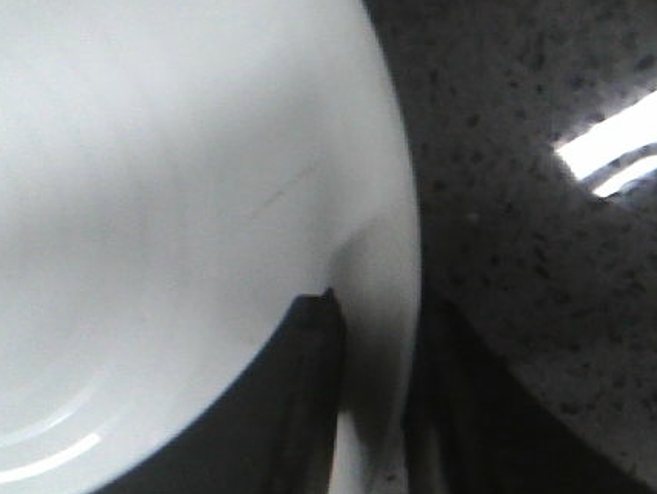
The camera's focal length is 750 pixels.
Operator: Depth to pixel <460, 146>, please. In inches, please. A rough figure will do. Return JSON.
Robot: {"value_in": 5}
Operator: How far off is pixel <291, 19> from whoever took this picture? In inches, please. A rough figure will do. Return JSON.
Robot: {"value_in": 5}
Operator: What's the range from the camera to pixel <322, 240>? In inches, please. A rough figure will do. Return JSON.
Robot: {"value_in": 5}
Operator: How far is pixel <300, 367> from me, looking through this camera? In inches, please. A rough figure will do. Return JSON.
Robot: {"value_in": 4}
